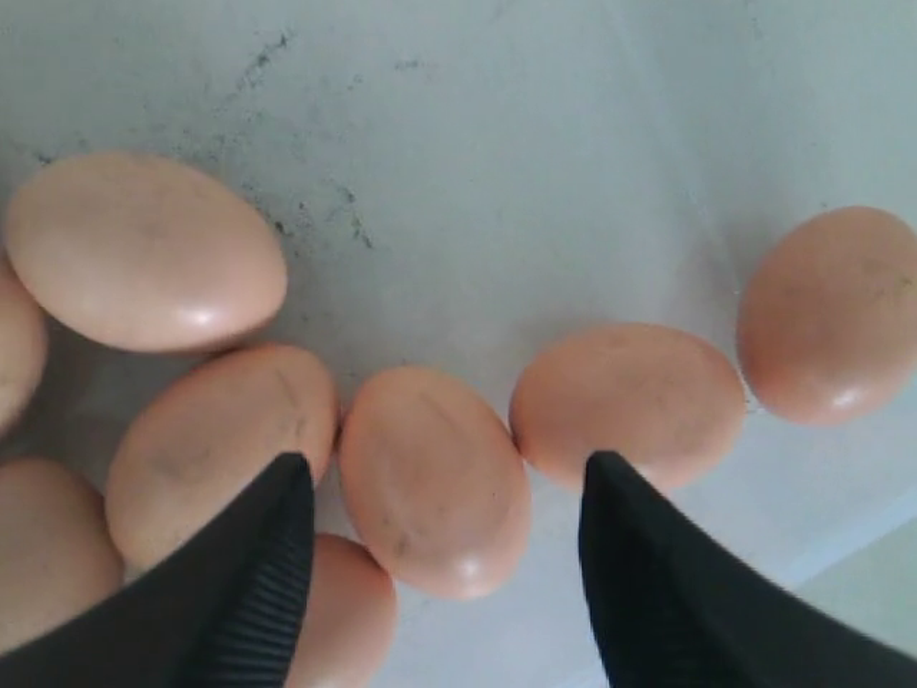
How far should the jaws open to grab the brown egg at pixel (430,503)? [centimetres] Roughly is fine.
4 centimetres
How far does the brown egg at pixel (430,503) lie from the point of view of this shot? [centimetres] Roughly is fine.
16 centimetres
